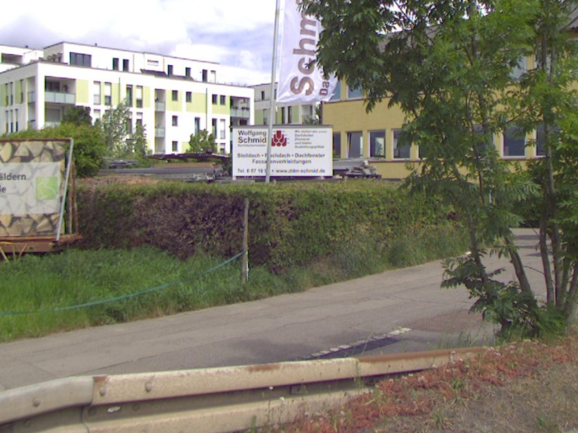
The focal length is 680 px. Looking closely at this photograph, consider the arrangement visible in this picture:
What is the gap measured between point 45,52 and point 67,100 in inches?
361

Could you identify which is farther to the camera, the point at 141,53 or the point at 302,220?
the point at 141,53

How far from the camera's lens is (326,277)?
44.5ft

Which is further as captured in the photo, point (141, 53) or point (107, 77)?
point (141, 53)

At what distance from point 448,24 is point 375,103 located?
88 cm

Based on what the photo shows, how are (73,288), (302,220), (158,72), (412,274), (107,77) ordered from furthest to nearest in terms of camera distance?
1. (158,72)
2. (107,77)
3. (412,274)
4. (302,220)
5. (73,288)

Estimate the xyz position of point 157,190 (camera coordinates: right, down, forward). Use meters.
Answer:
(-2.91, -0.56, 14.85)

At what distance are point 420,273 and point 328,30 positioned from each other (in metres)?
10.0

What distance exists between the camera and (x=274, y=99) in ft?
49.6

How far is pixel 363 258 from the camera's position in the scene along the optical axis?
48.3ft

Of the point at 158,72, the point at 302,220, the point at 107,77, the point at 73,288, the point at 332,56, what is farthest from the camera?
the point at 158,72

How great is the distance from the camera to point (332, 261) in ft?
46.5

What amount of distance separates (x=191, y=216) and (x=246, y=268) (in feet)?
8.01

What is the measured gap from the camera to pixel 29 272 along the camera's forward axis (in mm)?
11920

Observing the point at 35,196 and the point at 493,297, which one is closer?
the point at 493,297

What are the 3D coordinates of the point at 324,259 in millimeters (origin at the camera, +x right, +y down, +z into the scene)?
(719, 845, 14250)

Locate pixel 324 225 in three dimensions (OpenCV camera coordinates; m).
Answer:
(0.73, 0.18, 14.16)

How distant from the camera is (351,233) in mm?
14750

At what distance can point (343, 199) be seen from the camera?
574 inches

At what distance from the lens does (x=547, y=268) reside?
19.3 feet

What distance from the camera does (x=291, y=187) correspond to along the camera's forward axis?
533 inches

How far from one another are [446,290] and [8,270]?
834cm

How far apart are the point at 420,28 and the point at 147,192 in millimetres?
10782
